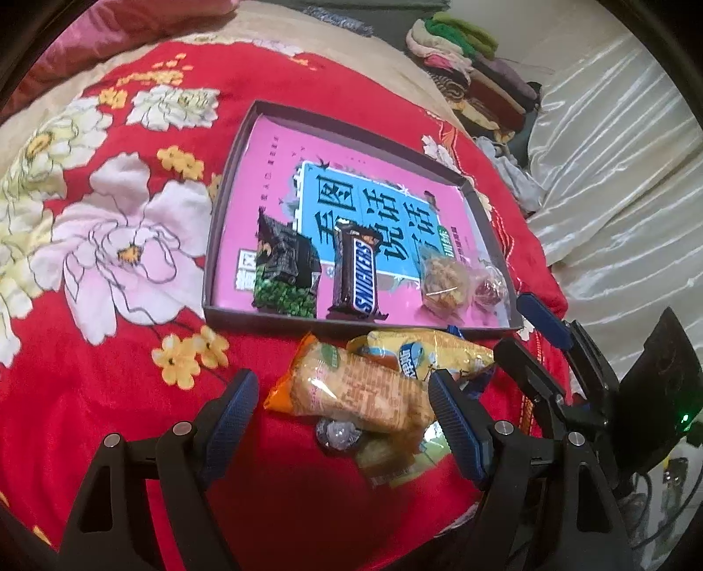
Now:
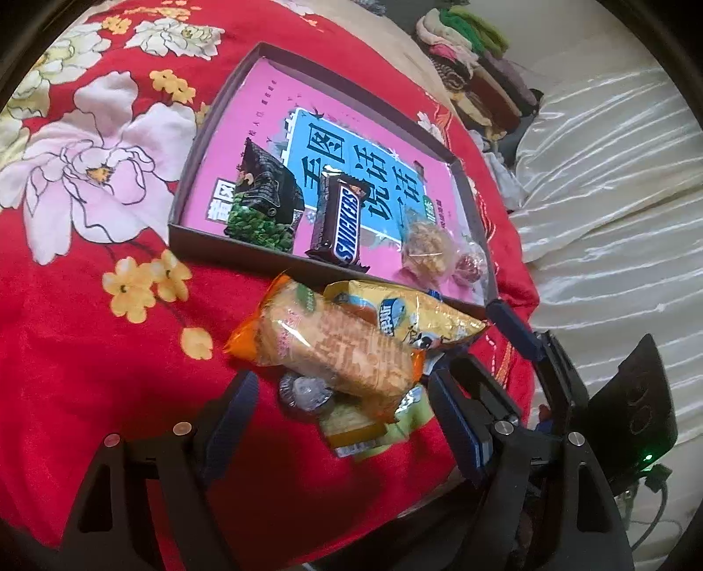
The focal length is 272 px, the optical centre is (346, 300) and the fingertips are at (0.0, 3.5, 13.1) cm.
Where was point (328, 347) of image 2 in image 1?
[353, 396]
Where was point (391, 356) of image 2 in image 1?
[411, 397]
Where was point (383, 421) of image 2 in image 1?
[410, 452]
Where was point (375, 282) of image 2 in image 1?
[393, 330]
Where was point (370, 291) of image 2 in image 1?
[388, 340]
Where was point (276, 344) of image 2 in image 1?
[307, 398]
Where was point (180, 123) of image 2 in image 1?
[195, 200]
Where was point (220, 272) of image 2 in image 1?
[253, 340]
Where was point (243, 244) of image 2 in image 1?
[270, 316]
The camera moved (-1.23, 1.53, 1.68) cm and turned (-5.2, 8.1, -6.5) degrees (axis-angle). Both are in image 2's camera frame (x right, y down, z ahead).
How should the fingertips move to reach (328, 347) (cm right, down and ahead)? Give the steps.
In image 1: (353, 396)
Lens distortion: small
Corrected for the turn = (353, 396) rotated by (5.2, -8.1, 6.5) degrees = (305, 368)
Disparity in x = 305 - 328 = -23 px
Pixels from centre = 305 - 346 = -41 px
Depth = (focal length * move right - pixels from centre * move ahead) / disparity = (272 * (-1.23) - (-41) * 1.68) / (-23) = (-334.56 - (-68.88)) / (-23) = -265.68 / (-23) = 11.6 cm
Right of the camera = (x - centre x) * depth / focal length = (328 - 346) * 11.6 / 272 = -0.8 cm
Down from the camera = (y - centre y) * depth / focal length = (347 - 300) * 11.6 / 272 = 2.0 cm
Offset = (right, down, depth) - fingertips = (-0.8, 2.0, 11.6) - (0.0, 3.5, 13.1) = (-0.8, -1.5, -1.5) cm
Between the fingers? no
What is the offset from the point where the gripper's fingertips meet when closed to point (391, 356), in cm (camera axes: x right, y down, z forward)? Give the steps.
In image 1: (411, 397)
Lens distortion: too large to triangulate
Estimated depth ≈ 13.2 cm
Right of the camera = (x - centre x) * depth / focal length = (391 - 346) * 13.2 / 272 = 2.2 cm
Down from the camera = (y - centre y) * depth / focal length = (356 - 300) * 13.2 / 272 = 2.7 cm
Offset = (right, down, depth) - fingertips = (2.2, 2.7, 13.2) - (0.0, 3.5, 13.1) = (2.2, -0.8, 0.1) cm
Between the fingers? maybe
